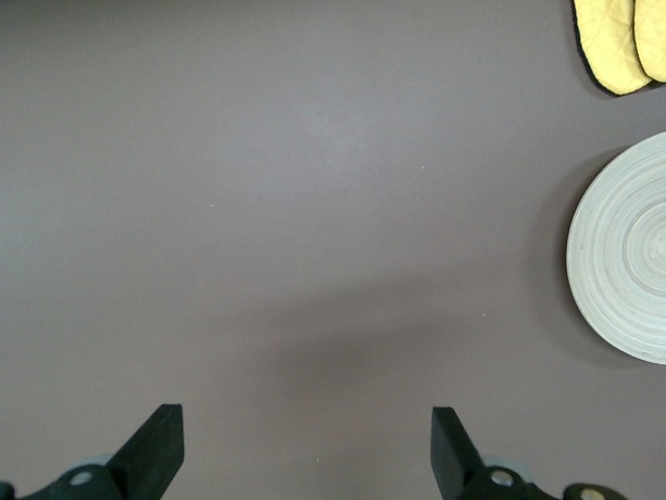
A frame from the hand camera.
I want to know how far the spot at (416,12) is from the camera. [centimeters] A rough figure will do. 52 cm
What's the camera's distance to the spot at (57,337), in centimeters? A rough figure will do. 59 cm
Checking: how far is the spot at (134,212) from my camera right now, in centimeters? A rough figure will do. 56 cm
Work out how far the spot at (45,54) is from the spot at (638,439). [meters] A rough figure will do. 0.95 m
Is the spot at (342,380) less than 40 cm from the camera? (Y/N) N
